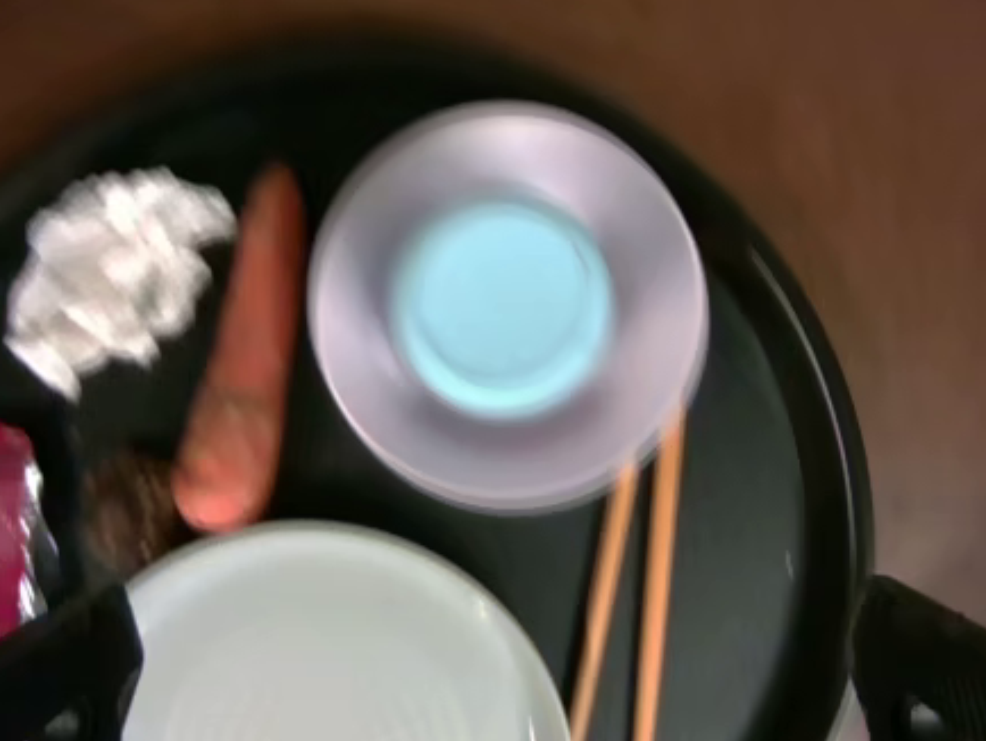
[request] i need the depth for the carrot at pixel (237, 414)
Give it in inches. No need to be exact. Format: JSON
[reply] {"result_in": 10}
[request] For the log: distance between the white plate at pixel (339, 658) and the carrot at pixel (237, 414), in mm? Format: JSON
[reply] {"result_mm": 95}
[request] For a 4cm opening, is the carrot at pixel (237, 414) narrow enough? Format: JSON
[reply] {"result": true}
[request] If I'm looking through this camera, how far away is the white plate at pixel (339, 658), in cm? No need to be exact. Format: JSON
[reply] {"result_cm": 26}
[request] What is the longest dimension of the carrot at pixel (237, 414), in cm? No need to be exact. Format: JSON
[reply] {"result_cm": 12}
